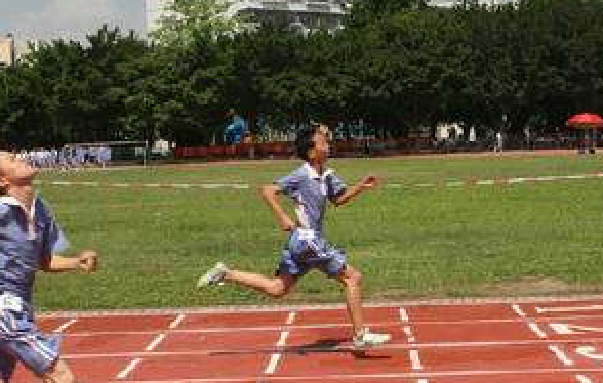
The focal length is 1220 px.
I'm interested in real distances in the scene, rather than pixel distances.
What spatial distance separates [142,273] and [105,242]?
5239 millimetres

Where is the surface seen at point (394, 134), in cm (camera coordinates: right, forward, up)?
(607, 8012, 375)

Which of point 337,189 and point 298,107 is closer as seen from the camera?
point 337,189

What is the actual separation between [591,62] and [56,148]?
33.9m

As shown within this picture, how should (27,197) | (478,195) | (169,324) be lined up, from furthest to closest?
(478,195) > (169,324) > (27,197)

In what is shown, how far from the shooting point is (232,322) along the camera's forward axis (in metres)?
12.0

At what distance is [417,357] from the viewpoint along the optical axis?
32.6ft

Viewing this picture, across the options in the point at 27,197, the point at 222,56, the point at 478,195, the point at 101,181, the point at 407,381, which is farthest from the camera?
the point at 222,56

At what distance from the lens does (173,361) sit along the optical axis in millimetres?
10090

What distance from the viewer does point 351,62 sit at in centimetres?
7493

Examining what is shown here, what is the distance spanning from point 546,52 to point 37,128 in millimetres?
32282

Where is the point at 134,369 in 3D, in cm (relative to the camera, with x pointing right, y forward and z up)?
(-135, 983, -145)

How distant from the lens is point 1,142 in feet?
22.3

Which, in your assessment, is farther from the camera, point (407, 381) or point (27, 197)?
point (407, 381)

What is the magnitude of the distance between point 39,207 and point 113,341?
181 inches

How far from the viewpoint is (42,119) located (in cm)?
7798

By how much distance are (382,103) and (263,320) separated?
63398 millimetres

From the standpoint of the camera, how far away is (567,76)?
2831 inches

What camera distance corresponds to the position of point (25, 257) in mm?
6621

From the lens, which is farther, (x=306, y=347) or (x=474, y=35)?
(x=474, y=35)

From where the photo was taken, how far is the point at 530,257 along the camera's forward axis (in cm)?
1653

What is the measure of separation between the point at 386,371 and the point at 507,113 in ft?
219

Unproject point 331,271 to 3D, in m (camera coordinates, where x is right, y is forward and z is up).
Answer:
(0.24, 10.01, -0.65)
